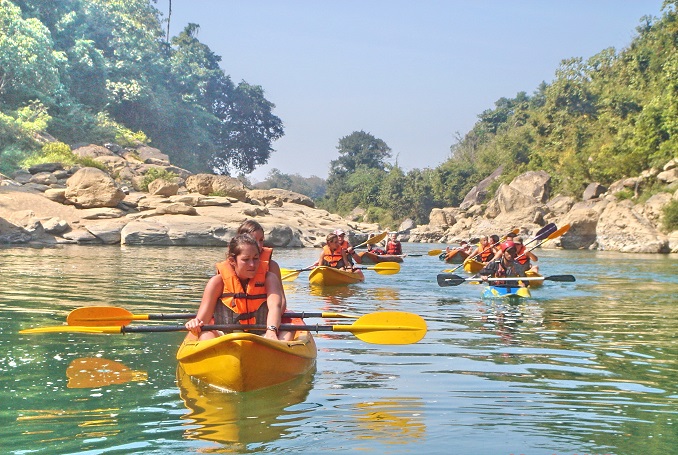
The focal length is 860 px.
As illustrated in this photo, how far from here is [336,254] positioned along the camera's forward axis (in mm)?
15117

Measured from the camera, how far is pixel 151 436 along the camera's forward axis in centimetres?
446

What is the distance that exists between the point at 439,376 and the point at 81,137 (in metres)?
37.0

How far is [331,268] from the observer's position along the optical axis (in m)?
14.0

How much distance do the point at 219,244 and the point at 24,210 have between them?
5.86 meters

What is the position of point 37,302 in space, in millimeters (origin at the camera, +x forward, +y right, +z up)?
(10328, -3609, -898)

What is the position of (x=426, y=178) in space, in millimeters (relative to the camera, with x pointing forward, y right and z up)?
(58062, 5887, 3297)

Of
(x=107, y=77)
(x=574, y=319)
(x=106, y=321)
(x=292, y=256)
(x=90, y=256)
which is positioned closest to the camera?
(x=106, y=321)

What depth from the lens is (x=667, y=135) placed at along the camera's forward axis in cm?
3547

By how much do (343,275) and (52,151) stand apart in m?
21.6

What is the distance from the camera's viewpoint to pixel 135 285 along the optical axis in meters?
13.1

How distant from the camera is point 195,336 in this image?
19.2 ft

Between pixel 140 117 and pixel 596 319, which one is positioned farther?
pixel 140 117

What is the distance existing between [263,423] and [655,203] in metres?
29.2

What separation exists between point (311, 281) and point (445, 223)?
117 ft

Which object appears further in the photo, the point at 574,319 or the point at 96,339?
the point at 574,319

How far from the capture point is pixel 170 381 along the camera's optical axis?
19.4 ft

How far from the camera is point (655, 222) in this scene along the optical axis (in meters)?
31.1

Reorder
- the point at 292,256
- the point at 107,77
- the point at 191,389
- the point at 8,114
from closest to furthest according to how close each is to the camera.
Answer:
the point at 191,389 < the point at 292,256 < the point at 8,114 < the point at 107,77

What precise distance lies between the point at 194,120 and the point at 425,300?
47.0 metres

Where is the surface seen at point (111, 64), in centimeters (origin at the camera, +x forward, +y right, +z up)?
(4838, -1275, 914)

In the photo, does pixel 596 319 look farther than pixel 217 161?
No

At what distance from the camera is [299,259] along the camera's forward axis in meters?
22.6
